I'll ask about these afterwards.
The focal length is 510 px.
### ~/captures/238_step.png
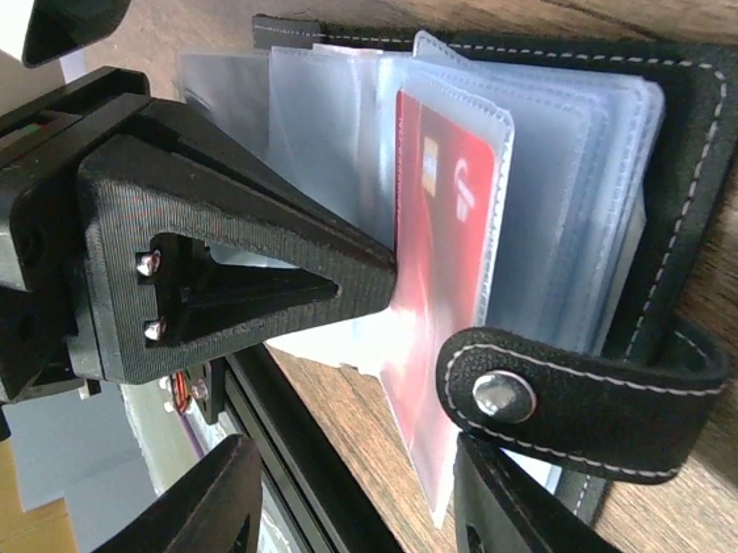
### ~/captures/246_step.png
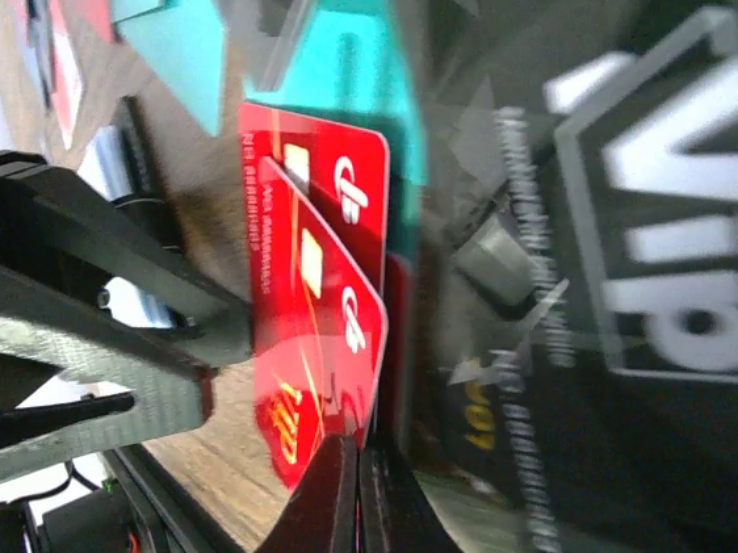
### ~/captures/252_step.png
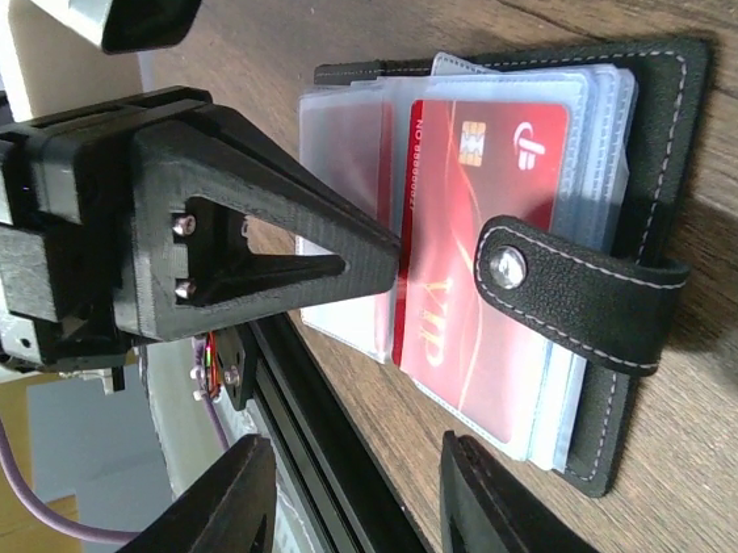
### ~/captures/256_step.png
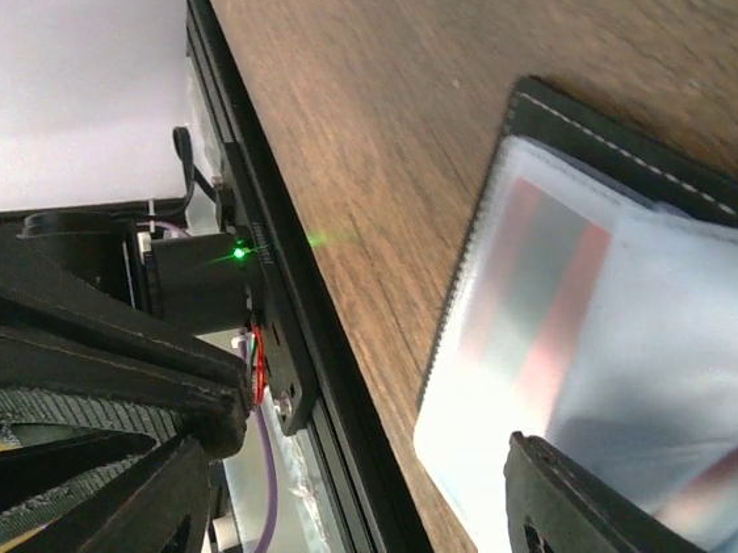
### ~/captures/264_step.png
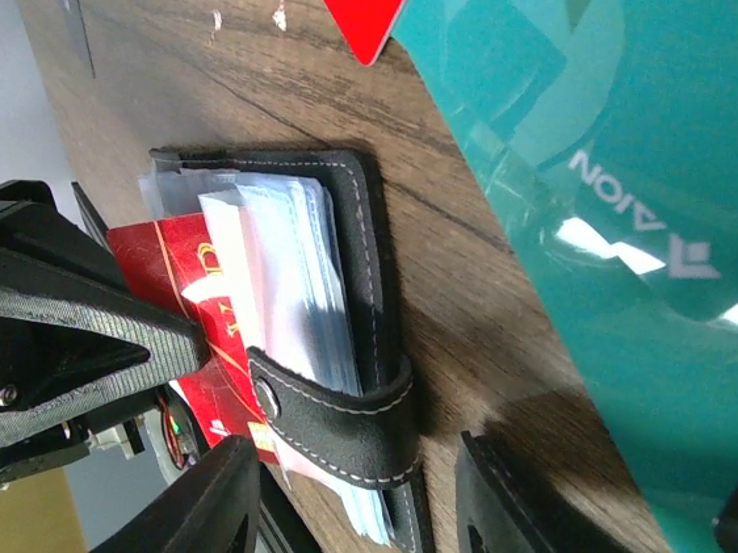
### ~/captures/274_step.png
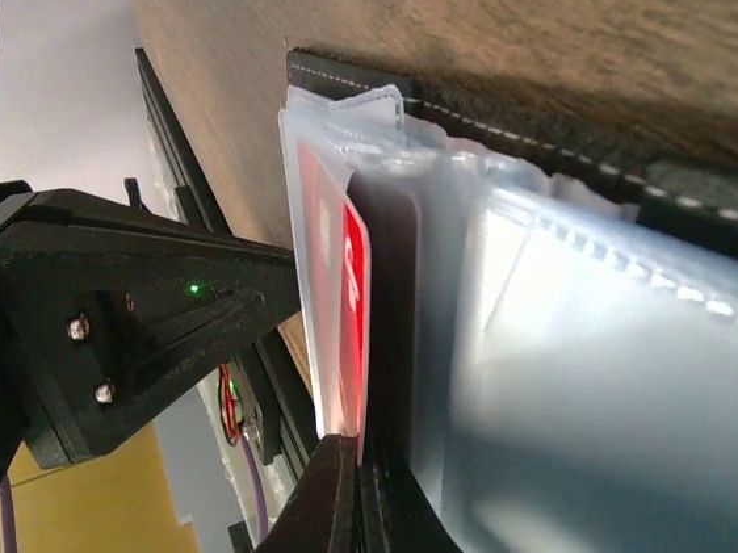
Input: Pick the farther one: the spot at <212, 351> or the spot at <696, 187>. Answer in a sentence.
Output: The spot at <212, 351> lies farther out.
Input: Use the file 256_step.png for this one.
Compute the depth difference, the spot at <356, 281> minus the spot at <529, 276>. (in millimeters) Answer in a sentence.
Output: The spot at <356, 281> sits 113 millimeters further back.
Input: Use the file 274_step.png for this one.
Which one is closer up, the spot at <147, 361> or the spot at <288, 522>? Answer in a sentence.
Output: The spot at <288, 522> is the nearer one.
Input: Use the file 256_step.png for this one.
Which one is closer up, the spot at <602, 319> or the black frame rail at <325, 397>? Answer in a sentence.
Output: The spot at <602, 319> is closest.
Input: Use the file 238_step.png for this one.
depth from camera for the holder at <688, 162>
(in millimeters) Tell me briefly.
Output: Looks like 80 millimeters.
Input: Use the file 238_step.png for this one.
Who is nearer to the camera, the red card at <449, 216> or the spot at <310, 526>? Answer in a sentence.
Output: That's the red card at <449, 216>.
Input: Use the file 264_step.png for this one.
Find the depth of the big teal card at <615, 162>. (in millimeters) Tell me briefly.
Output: Estimated at 54 millimeters.
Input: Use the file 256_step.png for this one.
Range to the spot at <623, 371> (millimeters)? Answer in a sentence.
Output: I'd estimate 79 millimeters.
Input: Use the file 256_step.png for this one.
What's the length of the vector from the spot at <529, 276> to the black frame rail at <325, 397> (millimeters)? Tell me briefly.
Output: 181 millimeters or so.
